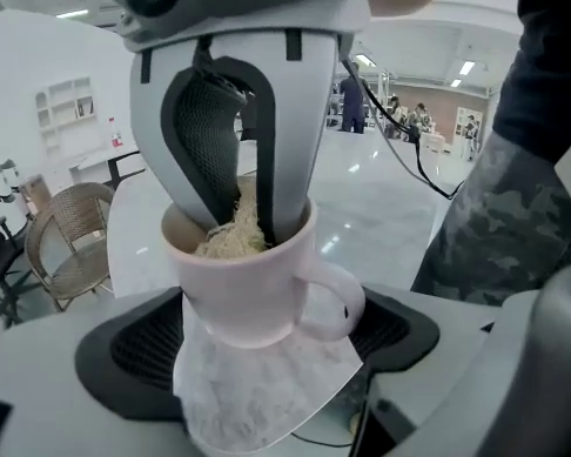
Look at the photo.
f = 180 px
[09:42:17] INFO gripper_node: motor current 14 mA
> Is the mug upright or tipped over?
Roughly upright
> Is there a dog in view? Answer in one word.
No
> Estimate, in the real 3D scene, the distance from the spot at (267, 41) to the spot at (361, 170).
about 40.5 centimeters
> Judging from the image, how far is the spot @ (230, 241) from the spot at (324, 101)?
about 7.4 centimeters
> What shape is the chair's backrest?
The chair's backrest is rounded.
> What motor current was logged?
The logged motor current was 14 mA.
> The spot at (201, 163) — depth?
about 8.8 centimeters
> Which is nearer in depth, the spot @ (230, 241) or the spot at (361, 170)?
the spot @ (230, 241)
